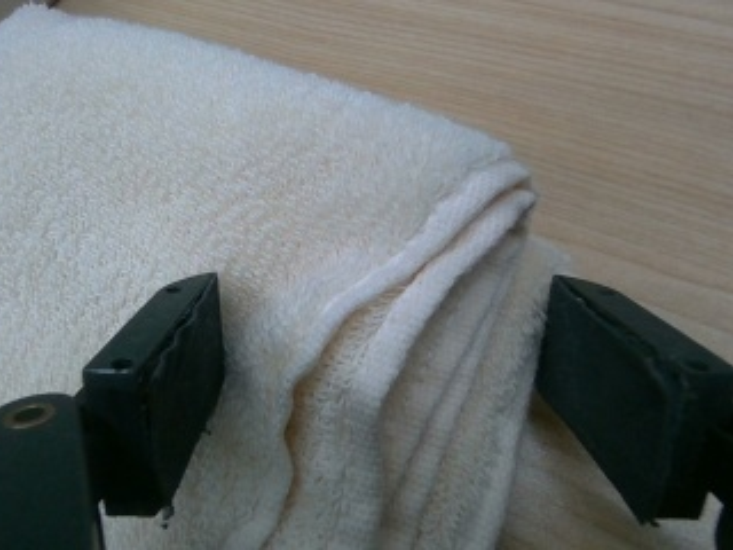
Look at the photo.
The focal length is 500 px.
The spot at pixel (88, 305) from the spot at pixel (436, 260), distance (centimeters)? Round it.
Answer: 6
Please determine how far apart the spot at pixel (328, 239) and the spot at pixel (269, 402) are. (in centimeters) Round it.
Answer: 3
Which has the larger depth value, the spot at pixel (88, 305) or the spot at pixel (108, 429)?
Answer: spot at pixel (88, 305)
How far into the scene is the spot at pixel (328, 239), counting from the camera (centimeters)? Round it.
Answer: 8
